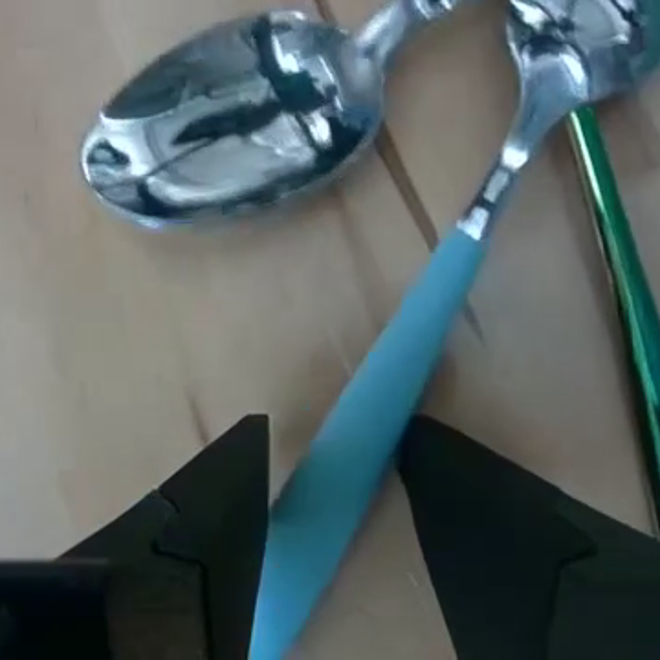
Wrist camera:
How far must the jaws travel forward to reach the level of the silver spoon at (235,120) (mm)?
Approx. 6 mm

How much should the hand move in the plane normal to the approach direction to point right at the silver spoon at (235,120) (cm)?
Left: 1.8 cm; up: 5.5 cm

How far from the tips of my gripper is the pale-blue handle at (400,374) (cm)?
Approx. 2.6 cm

